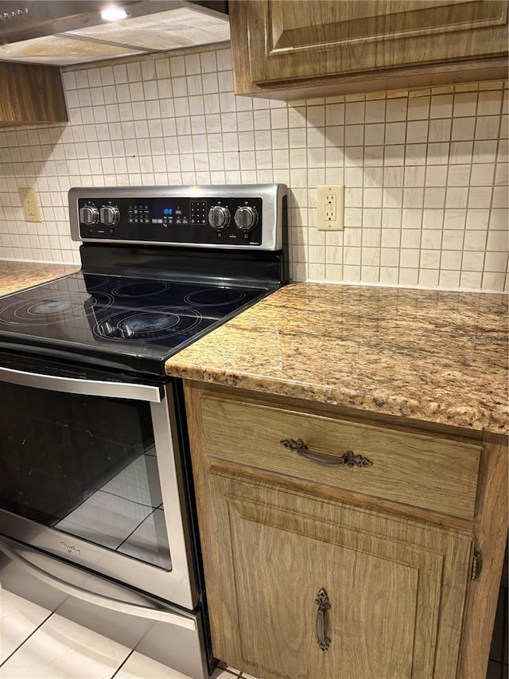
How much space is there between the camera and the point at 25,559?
4.97 feet

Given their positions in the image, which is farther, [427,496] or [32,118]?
[32,118]

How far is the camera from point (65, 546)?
1.39 meters

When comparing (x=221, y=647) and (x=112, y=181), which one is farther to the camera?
(x=112, y=181)

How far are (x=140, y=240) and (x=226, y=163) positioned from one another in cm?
35

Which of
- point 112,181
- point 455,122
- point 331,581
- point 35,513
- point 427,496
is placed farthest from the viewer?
point 112,181

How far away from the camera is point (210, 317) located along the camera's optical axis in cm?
125

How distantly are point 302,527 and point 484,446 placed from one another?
1.30 feet

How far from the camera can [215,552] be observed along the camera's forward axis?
1.17 m

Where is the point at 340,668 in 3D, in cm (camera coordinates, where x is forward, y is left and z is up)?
(111, -18, -69)

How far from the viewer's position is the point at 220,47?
140cm

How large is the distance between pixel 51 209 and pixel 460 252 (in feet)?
4.52

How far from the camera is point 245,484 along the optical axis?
1.06 m

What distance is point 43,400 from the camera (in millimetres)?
1263

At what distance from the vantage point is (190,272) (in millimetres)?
1587

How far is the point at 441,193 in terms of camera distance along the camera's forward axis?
1.28m

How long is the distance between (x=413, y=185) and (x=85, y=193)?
1.01 m

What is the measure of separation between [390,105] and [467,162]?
0.75ft

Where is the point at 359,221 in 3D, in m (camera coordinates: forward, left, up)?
(1.39, -0.28, 0.31)

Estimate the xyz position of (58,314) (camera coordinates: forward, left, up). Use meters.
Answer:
(1.34, 0.50, 0.06)

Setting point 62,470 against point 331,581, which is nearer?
point 331,581

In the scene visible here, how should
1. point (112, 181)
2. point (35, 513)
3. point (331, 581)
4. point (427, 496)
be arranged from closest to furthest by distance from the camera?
1. point (427, 496)
2. point (331, 581)
3. point (35, 513)
4. point (112, 181)

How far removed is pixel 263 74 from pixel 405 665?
1202 millimetres
